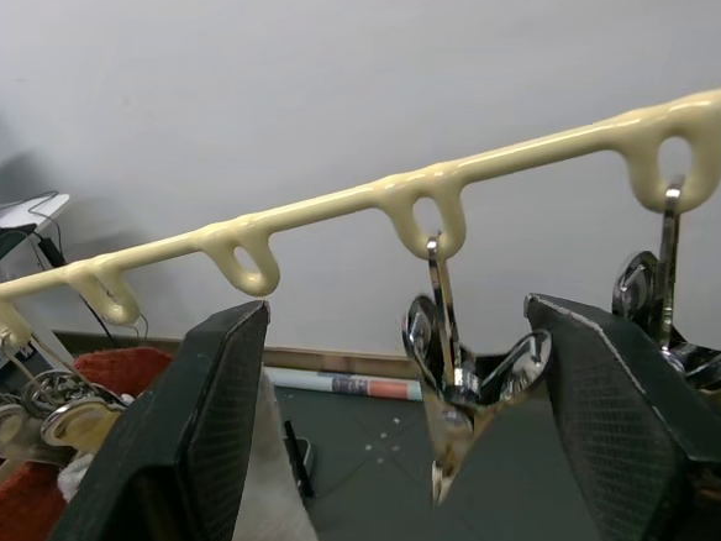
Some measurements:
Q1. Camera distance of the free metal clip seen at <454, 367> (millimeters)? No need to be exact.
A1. About 102 millimeters

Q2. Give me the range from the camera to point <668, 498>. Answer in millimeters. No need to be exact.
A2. About 61 millimeters

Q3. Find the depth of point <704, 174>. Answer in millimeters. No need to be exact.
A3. About 88 millimeters

